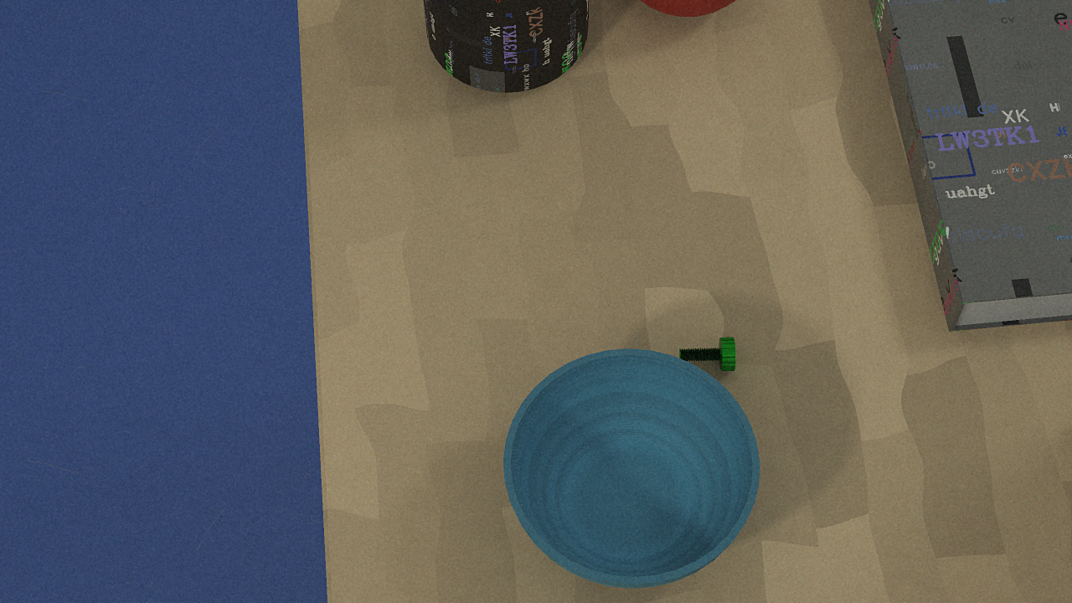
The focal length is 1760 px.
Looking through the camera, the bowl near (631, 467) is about 0.727 meters away.
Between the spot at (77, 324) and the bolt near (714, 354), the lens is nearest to the bolt near (714, 354).
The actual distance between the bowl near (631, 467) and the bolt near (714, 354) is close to 0.062 meters.
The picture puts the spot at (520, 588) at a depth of 0.706 meters.
